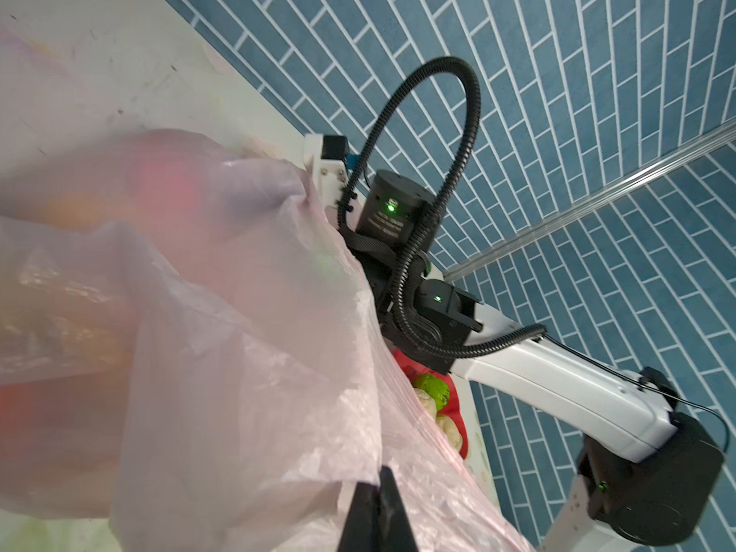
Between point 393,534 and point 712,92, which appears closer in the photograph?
point 393,534

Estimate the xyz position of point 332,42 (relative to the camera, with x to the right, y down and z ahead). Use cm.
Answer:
(-6.1, -38.2, 57.9)

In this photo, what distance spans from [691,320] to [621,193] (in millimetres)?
364

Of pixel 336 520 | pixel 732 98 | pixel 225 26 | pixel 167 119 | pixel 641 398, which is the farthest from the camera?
pixel 732 98

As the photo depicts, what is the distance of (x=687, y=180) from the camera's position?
30.93 inches

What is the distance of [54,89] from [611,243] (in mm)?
1095

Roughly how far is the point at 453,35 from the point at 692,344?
0.776m

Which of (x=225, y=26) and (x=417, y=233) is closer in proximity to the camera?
(x=417, y=233)

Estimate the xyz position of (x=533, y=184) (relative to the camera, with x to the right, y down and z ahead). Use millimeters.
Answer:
(452, -229, 854)

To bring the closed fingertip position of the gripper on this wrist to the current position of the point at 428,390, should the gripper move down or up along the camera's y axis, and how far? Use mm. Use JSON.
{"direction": "down", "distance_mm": 131}

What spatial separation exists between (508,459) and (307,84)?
950 mm

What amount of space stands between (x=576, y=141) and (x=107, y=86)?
89.2 cm

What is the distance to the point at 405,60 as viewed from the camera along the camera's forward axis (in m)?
0.607

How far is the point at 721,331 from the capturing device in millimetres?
631

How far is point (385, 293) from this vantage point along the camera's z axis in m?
0.288

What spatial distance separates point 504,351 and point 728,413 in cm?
68.6

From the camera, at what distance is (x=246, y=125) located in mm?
527

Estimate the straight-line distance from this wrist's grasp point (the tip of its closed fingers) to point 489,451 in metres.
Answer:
0.895

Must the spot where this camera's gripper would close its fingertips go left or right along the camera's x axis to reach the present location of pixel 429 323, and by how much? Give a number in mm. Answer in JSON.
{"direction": "right", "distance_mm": 55}

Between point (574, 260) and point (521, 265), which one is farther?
point (521, 265)

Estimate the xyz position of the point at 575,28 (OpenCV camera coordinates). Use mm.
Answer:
(375, -412, 586)

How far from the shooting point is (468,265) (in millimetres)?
1085

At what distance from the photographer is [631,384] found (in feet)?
0.876

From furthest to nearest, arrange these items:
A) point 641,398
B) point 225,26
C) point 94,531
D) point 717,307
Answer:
point 717,307 > point 225,26 > point 641,398 > point 94,531

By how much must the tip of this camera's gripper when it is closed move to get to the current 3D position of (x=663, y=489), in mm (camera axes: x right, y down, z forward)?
(244, 106, 148)

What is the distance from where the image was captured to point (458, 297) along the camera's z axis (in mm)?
313

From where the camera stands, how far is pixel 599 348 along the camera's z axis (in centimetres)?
75.5
